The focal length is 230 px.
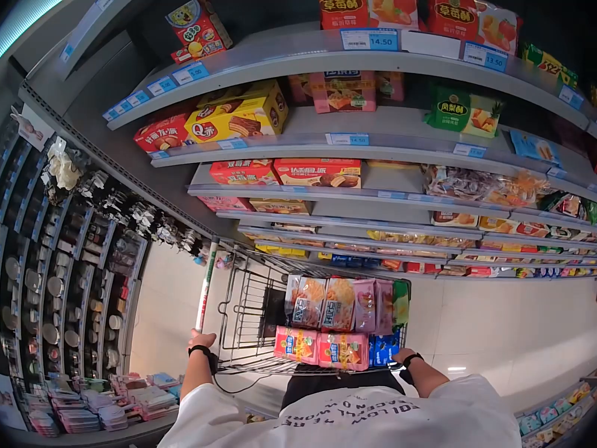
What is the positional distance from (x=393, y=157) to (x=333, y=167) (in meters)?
0.188

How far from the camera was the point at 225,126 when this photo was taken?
1.620ft

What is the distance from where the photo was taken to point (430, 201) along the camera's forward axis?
0.596 metres

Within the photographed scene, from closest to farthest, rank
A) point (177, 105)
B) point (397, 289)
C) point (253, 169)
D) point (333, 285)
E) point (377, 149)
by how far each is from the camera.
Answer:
point (377, 149), point (177, 105), point (253, 169), point (397, 289), point (333, 285)

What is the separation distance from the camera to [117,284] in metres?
1.859

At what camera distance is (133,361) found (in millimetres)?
1784

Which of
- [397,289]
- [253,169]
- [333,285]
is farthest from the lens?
[333,285]

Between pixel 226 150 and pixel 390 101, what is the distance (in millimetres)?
448

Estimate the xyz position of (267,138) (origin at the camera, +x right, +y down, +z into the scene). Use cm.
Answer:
(-7.3, -20.2, 51.8)

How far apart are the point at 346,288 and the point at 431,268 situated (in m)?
0.760

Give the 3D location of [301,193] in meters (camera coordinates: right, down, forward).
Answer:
(0.009, -0.098, 0.734)

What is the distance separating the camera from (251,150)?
552 mm

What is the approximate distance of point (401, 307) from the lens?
764 mm

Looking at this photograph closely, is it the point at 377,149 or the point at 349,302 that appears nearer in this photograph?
the point at 377,149

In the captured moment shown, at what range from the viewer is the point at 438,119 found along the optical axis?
0.410 metres

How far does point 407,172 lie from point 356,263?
0.826 metres

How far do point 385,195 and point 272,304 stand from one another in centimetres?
66.9

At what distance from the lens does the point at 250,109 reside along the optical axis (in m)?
0.444

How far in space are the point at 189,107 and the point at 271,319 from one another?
88.5 cm

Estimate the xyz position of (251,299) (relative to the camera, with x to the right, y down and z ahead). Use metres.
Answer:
(-0.187, 0.302, 0.880)

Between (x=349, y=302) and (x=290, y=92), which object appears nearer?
(x=290, y=92)

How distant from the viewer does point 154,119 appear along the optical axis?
0.560 meters
